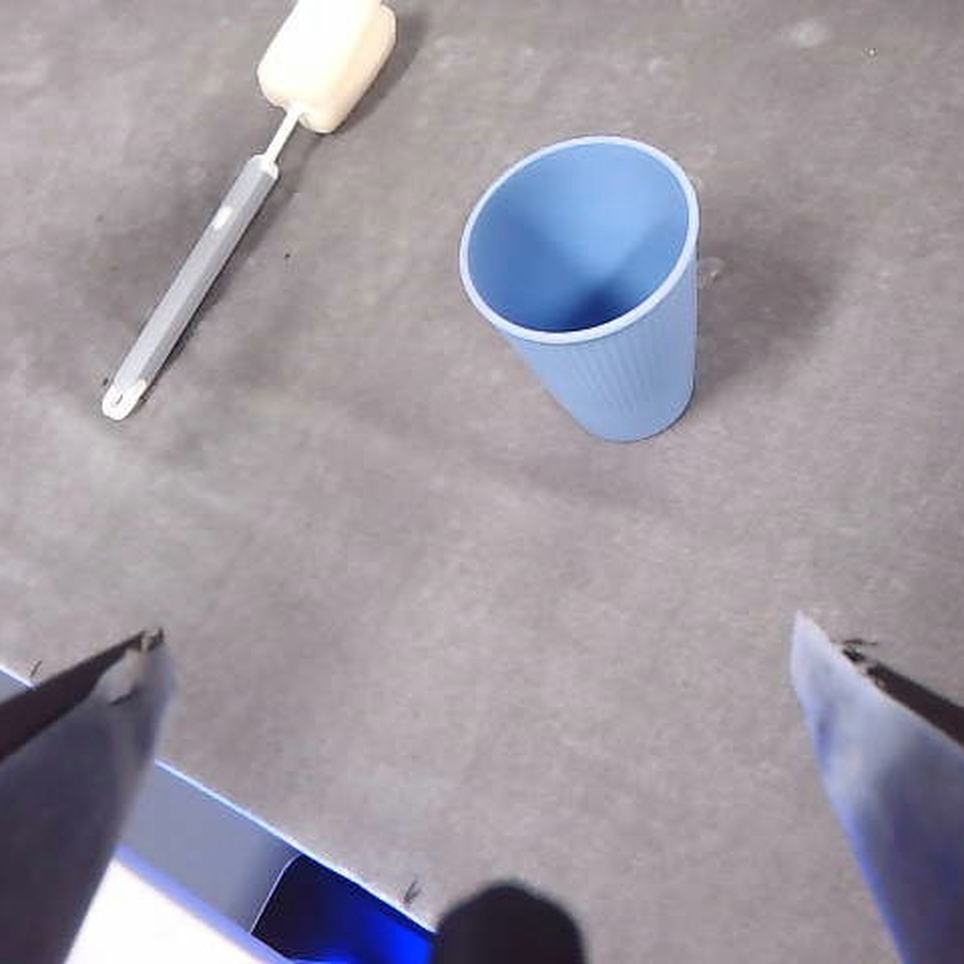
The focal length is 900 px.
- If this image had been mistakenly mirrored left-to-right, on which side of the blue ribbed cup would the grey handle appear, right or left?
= right
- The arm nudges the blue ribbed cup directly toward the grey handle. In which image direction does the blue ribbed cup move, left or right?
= left
